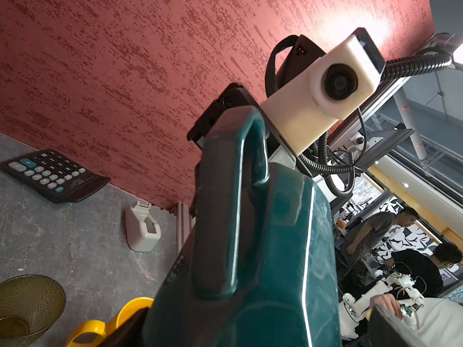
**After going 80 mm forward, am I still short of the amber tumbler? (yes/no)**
yes

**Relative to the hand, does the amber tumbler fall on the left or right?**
Left!

